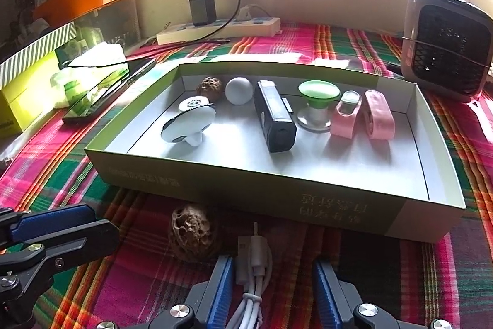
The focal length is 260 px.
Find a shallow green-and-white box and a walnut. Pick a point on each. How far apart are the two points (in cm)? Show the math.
Shallow green-and-white box: pixel (321, 190), depth ≈ 11.9 cm
Walnut: pixel (194, 240), depth ≈ 11.7 cm
Gap in the image plane ≈ 6.5 cm
Depth gap = 11.9 − 11.7 = 0.2 cm
Distance = √(gap in the image plane² + depth gap²) = √(6.5² + 0.2²) = 6.5 cm
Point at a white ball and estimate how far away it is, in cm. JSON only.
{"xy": [238, 91], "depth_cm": 21.6}
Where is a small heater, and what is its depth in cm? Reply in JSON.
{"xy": [448, 36], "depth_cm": 19.2}
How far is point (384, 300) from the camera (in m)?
0.11
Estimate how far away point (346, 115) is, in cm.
18.1
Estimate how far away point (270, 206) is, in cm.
13.9
